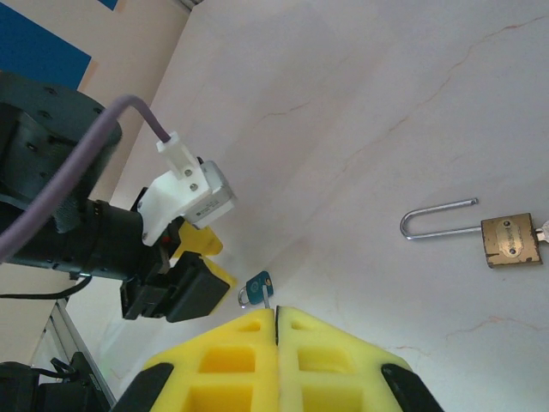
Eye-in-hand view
How much farther from the viewer is pixel (269, 74) than pixel (170, 153)? Answer: Along the optical axis, pixel (269, 74) is offset behind pixel (170, 153) by 19.5 cm.
What is the distance between pixel (335, 281) and pixel (170, 153), measured point to point? Answer: Taking depth into account, pixel (335, 281) and pixel (170, 153) are 16.6 cm apart.
How far away from the viewer does pixel (279, 327) sit? Answer: In camera coordinates, pixel (279, 327) has a depth of 7.8 cm.
